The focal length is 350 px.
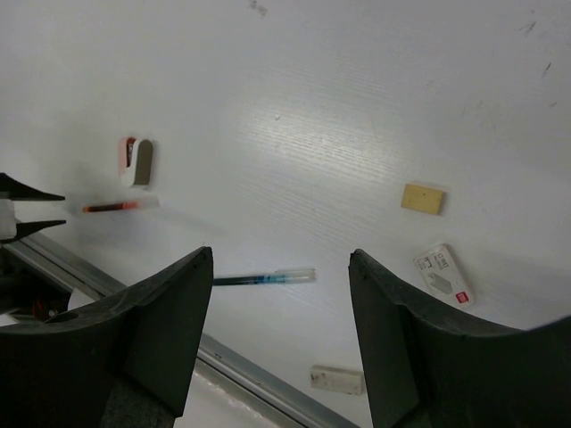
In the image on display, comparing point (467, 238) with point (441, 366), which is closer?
point (441, 366)

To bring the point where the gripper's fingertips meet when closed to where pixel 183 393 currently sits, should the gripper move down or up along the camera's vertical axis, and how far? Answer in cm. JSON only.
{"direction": "down", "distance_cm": 4.0}

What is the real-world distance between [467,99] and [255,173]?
0.721 feet

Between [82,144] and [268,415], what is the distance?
45.0cm

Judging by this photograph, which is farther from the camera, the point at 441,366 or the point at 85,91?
the point at 85,91

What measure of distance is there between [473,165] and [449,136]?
32 mm

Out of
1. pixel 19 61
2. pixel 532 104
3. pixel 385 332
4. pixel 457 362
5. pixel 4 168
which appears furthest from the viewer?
pixel 4 168

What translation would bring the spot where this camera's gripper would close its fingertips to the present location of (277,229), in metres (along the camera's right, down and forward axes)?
(-0.012, 0.001, 0.235)

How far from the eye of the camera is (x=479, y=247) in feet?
0.99

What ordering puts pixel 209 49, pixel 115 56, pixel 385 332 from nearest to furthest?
1. pixel 385 332
2. pixel 209 49
3. pixel 115 56

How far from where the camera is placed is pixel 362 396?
354mm

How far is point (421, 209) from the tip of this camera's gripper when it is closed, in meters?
0.20

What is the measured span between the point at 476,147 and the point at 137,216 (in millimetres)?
412

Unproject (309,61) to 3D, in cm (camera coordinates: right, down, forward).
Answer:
(1.6, -15.4, 35.9)

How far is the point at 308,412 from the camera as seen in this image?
1.258ft

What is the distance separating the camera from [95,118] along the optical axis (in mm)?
496

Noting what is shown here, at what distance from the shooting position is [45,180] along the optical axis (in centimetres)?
55.4

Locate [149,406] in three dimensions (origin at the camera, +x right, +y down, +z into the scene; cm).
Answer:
(-3.6, 4.8, 8.6)

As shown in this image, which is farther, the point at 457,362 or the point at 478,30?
the point at 478,30

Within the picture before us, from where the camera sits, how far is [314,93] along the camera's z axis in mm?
358

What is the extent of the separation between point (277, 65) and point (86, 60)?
313 mm

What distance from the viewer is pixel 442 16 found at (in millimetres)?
305

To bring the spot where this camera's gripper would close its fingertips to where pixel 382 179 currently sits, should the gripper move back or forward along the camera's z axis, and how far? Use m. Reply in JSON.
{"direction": "forward", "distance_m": 0.185}

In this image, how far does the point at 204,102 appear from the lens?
1.362 ft

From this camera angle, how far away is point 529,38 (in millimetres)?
280

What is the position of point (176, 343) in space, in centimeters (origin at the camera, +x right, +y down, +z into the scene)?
(-3.5, 4.0, 10.4)

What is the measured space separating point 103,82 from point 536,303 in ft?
1.87
